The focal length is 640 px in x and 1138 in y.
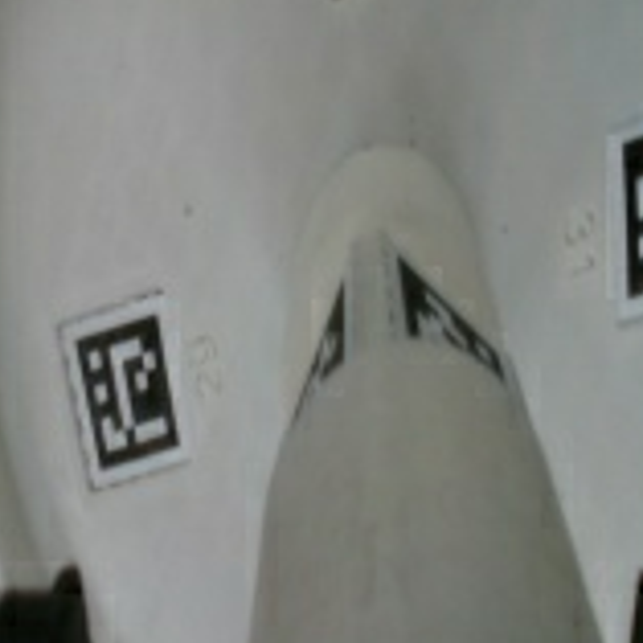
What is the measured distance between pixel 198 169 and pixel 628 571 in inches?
4.45

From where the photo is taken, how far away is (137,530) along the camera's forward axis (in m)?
0.16

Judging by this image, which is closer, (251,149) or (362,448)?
(362,448)

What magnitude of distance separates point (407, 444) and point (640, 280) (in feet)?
0.30

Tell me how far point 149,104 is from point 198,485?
0.172 feet

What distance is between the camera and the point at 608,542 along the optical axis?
0.15 metres

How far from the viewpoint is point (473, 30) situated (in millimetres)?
132

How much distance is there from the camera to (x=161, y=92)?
0.450ft

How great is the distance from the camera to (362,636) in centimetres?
5.8

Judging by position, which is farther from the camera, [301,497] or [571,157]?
[571,157]

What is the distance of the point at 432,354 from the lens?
8.4 cm

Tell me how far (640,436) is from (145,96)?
11.8cm

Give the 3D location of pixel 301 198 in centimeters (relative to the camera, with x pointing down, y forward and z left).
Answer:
(-1.5, 14.0, 0.4)

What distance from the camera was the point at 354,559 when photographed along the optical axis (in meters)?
0.06

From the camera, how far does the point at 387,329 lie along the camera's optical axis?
8.8cm

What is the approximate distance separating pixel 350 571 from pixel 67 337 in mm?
106

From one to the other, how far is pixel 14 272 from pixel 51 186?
1.5 centimetres

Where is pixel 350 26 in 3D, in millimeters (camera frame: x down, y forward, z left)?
(-34, 132, -6)

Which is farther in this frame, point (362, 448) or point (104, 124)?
point (104, 124)

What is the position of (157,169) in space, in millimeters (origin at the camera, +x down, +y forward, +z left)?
(-19, 141, 36)

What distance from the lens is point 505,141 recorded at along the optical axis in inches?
5.34
